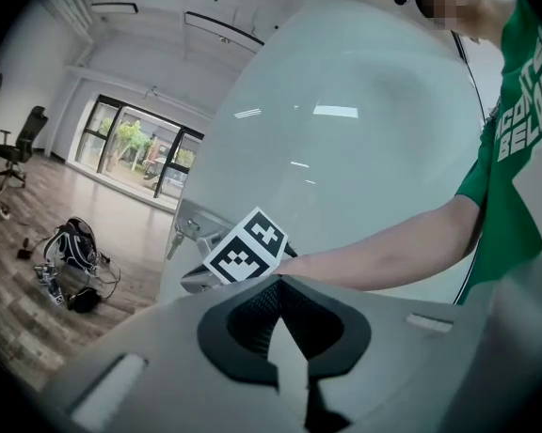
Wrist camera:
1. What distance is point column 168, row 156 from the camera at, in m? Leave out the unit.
2.58
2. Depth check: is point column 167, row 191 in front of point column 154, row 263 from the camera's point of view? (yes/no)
No.
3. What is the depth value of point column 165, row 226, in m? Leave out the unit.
2.07
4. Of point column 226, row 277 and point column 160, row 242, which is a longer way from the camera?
point column 160, row 242
